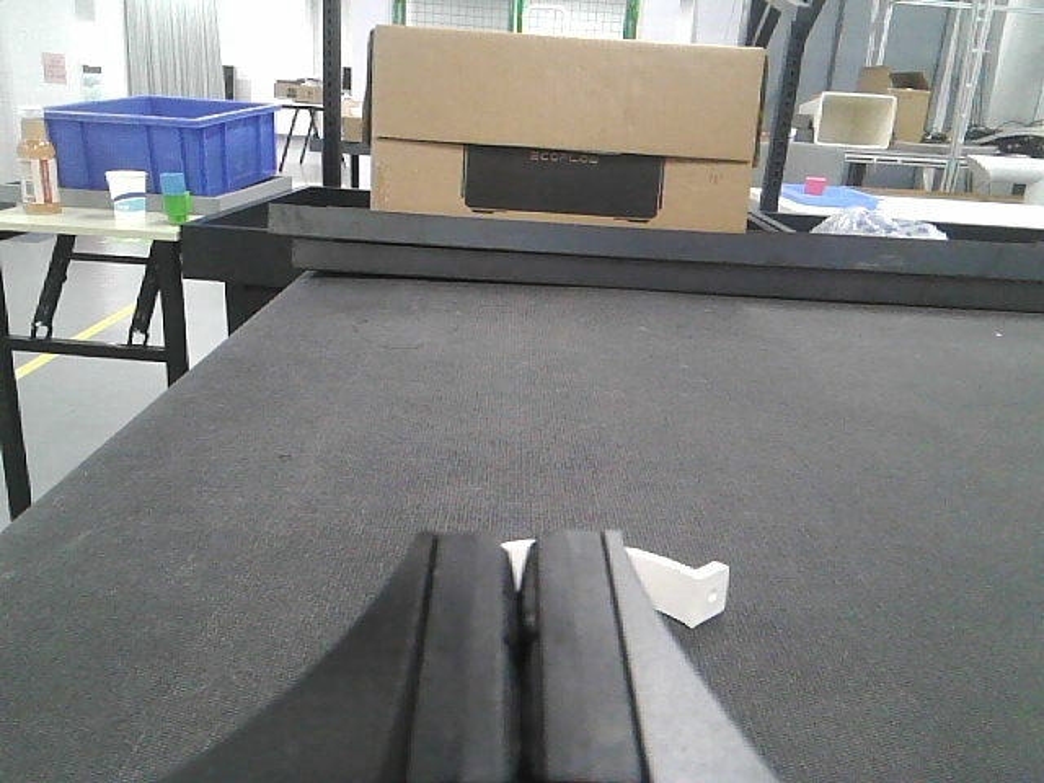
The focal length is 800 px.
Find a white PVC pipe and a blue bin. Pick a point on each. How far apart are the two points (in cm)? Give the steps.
White PVC pipe: pixel (677, 584), depth: about 37.1 cm
Blue bin: pixel (160, 137), depth: about 141.3 cm
Gap across the image: about 83.3 cm
Depth gap = 141.3 - 37.1 = 104.2 cm
Distance = sqrt(gap across the image^2 + depth gap^2) = sqrt(83.3^2 + 104.2^2) = 133.4 cm
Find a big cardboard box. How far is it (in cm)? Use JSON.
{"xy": [563, 132], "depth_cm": 93.7}
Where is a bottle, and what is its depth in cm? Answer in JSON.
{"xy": [36, 163], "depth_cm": 133.2}
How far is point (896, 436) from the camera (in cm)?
59.7
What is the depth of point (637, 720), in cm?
7.5
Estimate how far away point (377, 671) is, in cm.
8.1
